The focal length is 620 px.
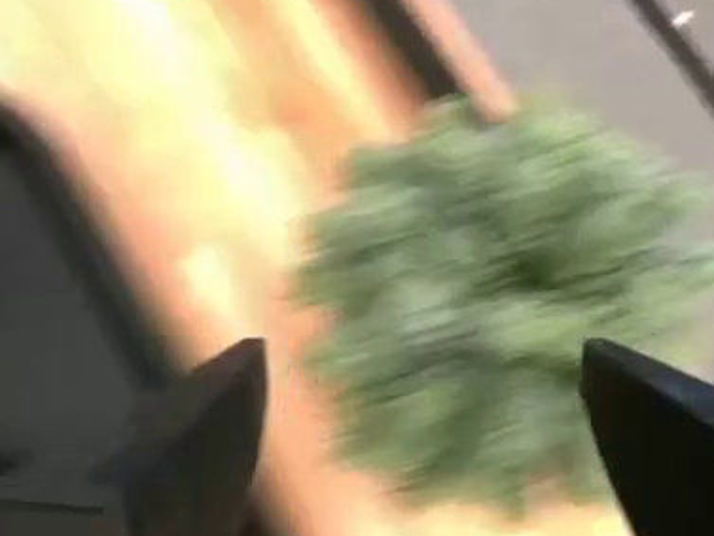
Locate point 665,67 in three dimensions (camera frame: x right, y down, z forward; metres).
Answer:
(0.729, -0.474, 1.415)

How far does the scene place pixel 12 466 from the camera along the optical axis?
0.264 metres

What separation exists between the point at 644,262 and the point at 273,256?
173 millimetres

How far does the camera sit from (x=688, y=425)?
0.077 metres

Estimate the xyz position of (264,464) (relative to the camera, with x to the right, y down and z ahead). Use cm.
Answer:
(-4.2, 8.9, 28.0)

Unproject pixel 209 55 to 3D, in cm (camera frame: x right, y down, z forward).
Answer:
(-7.8, -11.2, 32.4)

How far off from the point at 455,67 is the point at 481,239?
16.8cm

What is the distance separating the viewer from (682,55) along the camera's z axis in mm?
1431

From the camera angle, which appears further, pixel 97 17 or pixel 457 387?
pixel 97 17

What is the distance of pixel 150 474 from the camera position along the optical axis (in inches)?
2.46

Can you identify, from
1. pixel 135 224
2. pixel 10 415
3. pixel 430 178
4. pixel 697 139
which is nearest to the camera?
pixel 430 178

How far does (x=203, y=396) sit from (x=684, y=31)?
1703 millimetres

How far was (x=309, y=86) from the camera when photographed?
328mm

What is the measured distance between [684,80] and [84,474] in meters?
1.641

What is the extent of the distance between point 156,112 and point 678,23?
1.534 meters

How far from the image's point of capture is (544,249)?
0.188 metres

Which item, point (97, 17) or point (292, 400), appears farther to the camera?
point (97, 17)

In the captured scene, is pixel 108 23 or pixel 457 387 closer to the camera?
pixel 457 387

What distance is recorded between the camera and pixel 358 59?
13.22 inches

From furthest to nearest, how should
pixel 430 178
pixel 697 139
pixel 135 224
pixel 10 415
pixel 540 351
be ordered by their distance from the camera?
pixel 697 139
pixel 135 224
pixel 10 415
pixel 430 178
pixel 540 351

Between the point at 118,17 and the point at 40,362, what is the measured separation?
0.589 feet

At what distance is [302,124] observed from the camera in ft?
1.056

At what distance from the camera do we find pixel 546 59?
1364 mm
